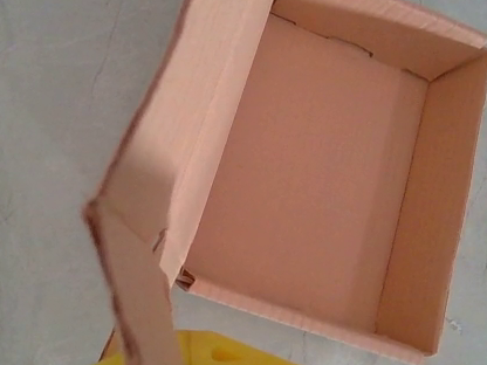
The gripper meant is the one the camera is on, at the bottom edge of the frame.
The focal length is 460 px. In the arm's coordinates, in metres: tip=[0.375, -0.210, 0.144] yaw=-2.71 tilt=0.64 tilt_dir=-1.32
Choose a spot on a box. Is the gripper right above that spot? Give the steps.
Box: pixel (289, 172)
Where the gripper would land: (155, 303)
Error right in the picture ≈ 0.066 m
Error up in the picture ≈ 0.062 m
Picture right, in the arm's axes = (cos(yaw), sin(yaw)) = (cos(-2.71), sin(-2.71)) = (-0.908, -0.418)
Picture up, in the arm's axes = (-sin(yaw), cos(yaw)) = (0.418, -0.908)
Move = error right × picture right + error up × picture up = 0.066 × (-0.908, -0.418) + 0.062 × (0.418, -0.908) = (-0.034, -0.084) m
Target = tip + move = (0.375, -0.210) + (-0.034, -0.084) = (0.341, -0.294) m
Length of the move = √((-0.034)² + (-0.084)²) = 0.091 m
Lined up (within 0.02 m)? 0.091 ≥ 0.02, so no
